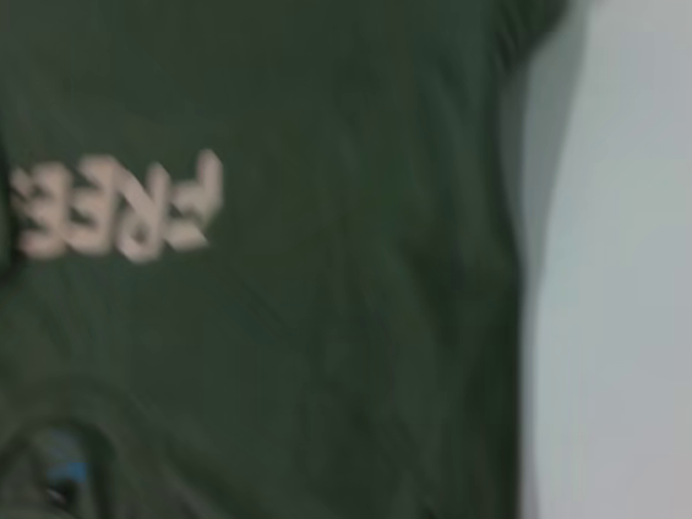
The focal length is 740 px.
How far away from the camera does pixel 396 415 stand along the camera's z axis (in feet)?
0.97

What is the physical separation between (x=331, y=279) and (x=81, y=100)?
216 millimetres

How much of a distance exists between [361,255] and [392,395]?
0.06 m

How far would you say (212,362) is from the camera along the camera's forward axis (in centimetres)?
35.4

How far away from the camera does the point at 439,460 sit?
0.28 metres

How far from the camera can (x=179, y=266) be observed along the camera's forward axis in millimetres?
376

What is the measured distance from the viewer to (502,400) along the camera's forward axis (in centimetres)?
27.5

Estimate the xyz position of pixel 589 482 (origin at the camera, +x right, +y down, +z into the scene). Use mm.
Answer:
(83, 76, 254)

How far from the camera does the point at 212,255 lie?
1.199ft

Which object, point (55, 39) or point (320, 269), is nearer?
point (320, 269)

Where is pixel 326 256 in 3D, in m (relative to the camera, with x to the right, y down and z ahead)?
(-0.009, -0.001, 0.328)

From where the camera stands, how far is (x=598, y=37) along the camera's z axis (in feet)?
0.91

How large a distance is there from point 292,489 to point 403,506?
0.176 feet

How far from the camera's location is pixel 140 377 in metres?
0.38

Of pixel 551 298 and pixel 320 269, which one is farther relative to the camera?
pixel 320 269

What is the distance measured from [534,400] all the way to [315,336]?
10.0cm

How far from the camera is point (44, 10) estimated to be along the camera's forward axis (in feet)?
1.58

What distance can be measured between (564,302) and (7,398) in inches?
12.50

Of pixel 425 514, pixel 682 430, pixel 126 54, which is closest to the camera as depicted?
pixel 682 430

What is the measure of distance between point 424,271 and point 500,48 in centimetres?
9.3

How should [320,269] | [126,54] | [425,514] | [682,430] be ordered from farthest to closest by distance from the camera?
1. [126,54]
2. [320,269]
3. [425,514]
4. [682,430]

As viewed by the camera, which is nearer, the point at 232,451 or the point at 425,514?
the point at 425,514

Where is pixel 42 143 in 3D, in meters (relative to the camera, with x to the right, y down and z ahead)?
(-0.183, -0.070, 0.456)
